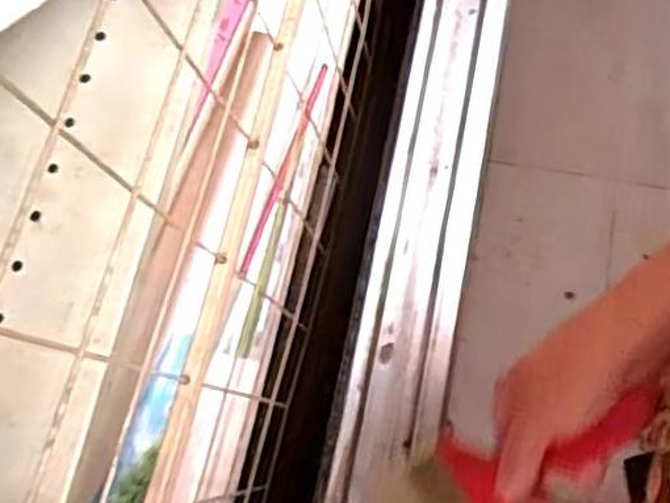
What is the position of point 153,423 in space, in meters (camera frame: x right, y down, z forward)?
(-0.104, 0.100, 0.490)

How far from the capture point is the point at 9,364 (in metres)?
0.348

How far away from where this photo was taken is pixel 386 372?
55.7cm

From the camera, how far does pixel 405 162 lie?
58.5 cm

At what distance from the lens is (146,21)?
0.374 metres

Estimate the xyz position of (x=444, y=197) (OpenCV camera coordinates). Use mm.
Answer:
(86, -42, 592)

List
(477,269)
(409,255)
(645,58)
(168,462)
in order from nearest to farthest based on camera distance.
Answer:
(168,462) < (409,255) < (477,269) < (645,58)

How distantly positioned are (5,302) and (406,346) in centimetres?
28.9

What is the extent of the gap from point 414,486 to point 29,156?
0.275 m

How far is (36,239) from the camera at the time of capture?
35.8 centimetres

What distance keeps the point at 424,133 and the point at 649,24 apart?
1121mm

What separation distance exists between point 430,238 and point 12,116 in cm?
31.2

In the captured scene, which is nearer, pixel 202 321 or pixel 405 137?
pixel 202 321

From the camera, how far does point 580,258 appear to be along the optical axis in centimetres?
126.7

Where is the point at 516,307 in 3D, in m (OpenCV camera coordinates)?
(0.298, 0.092, 1.236)

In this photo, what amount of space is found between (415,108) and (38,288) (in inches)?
13.03

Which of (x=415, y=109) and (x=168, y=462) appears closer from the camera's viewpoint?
(x=168, y=462)

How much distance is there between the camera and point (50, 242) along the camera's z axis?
14.08 inches

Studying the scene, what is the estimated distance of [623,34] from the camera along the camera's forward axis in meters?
1.486

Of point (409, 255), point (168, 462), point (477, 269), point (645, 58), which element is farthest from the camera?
point (645, 58)

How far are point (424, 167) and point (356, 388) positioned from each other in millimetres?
172

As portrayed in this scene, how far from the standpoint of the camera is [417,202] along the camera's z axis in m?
0.583

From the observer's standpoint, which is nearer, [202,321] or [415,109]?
[202,321]
